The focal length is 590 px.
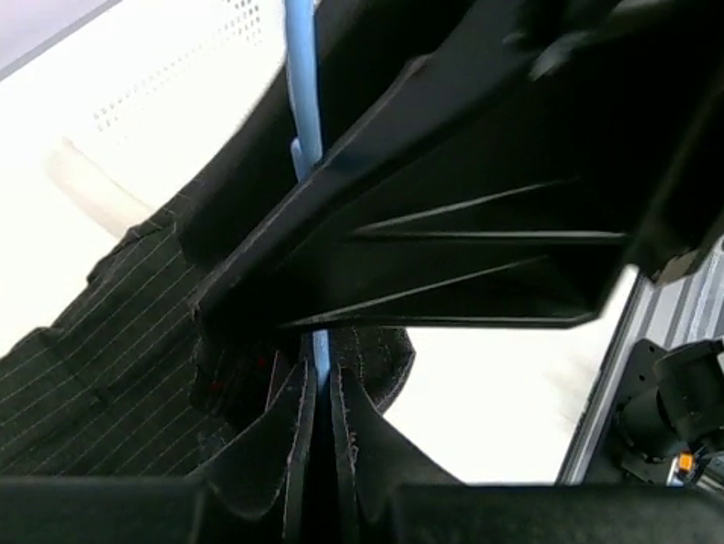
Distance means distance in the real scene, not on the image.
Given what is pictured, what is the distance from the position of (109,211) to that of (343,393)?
530 millimetres

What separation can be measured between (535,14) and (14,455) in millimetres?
444

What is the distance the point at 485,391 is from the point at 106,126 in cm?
45.5

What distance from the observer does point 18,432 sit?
0.401 metres

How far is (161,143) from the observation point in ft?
2.075

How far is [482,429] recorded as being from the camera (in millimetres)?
554

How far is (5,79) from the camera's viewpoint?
638 mm

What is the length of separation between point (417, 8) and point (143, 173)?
0.555 m

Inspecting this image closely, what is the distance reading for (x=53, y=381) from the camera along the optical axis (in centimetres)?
42.3

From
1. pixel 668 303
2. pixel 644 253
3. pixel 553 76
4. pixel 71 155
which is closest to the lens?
pixel 553 76

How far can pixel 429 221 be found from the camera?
0.106 m

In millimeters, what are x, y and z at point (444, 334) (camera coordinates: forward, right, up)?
(598, 83, -63)

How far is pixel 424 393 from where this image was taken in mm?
560

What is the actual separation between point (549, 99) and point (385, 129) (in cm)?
2.6

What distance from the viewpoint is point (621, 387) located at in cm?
60.3

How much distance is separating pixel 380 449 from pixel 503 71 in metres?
0.057

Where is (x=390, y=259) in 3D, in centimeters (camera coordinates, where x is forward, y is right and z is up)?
(11.2, 0.5, 0.2)

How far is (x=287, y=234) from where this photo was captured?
102 mm

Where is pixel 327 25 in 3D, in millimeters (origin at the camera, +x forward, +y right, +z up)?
(112, -6, 46)

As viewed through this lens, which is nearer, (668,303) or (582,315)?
(582,315)

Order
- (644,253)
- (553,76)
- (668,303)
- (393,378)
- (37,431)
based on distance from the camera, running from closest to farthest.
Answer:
1. (553,76)
2. (644,253)
3. (393,378)
4. (37,431)
5. (668,303)

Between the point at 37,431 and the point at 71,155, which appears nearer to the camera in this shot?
the point at 37,431

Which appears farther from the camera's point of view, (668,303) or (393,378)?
(668,303)
